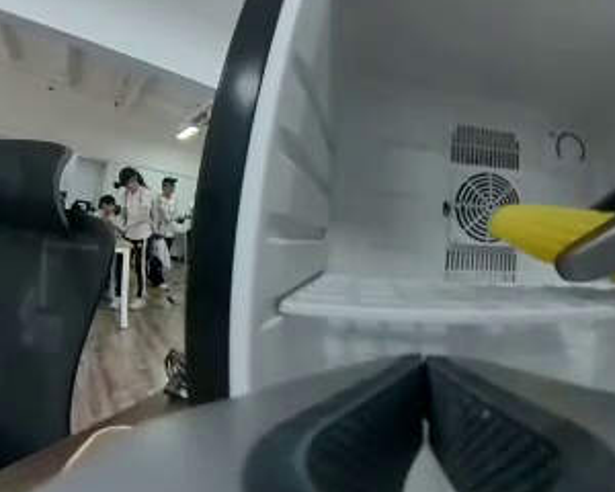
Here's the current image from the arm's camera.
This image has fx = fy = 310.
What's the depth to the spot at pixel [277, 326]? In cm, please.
I'd say 16.5 centimetres.
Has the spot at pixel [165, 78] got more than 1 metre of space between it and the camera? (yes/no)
yes
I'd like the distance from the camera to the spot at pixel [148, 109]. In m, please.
I'd estimate 4.181 metres.
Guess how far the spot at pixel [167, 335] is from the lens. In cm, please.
Somewhere near 268.9 centimetres.
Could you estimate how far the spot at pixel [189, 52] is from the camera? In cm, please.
Roughly 251.0 centimetres from the viewpoint.
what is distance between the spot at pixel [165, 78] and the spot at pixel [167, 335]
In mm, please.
approx 2218 millimetres
